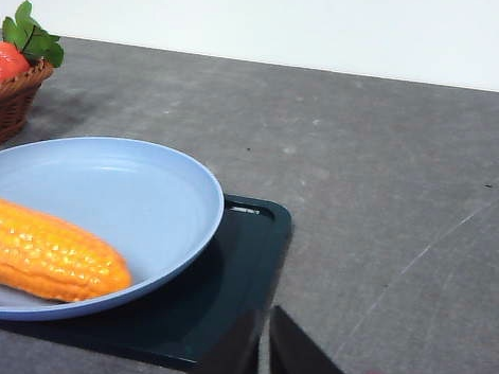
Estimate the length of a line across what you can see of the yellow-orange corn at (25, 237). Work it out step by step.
True size ≈ 4.5 cm
Edges: (9, 287), (35, 211)
Size in the image = sqrt((35 - 9)^2 + (287 - 211)^2) = 80 px
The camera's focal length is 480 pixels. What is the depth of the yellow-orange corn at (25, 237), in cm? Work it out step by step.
Distance from the camera = focal length * true size / size in the image = 480 * 4.5 / 80 = 27.0 cm
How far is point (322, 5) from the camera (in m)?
0.66
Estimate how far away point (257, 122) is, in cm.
52.4
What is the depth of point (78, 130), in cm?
47.7
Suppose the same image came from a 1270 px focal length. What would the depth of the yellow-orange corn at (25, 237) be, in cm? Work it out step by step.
Distance from the camera = focal length * true size / size in the image = 1270 * 4.5 / 80 = 71.4 cm
